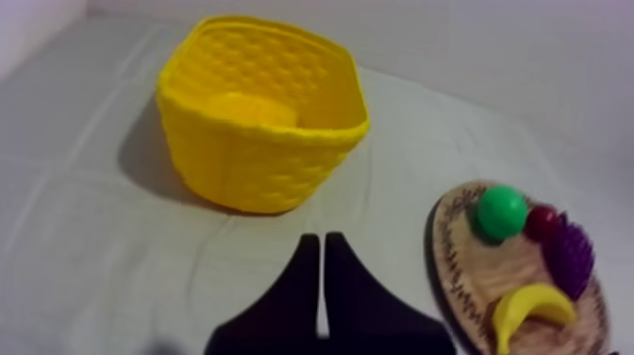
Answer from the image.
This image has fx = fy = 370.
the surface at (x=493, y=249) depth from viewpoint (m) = 0.429
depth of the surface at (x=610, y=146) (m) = 0.798
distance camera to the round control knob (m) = Round control knob not visible
